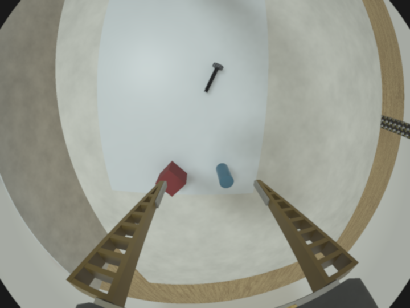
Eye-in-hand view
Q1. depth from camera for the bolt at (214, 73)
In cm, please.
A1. I'd say 17.0 cm.

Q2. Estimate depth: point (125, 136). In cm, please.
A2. 20.1 cm from the camera.

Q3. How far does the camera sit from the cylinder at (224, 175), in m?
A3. Close to 0.187 m.

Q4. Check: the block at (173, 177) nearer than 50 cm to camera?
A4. Yes

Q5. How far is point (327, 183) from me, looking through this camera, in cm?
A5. That's 26.1 cm.

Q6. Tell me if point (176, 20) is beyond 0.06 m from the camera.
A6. Yes

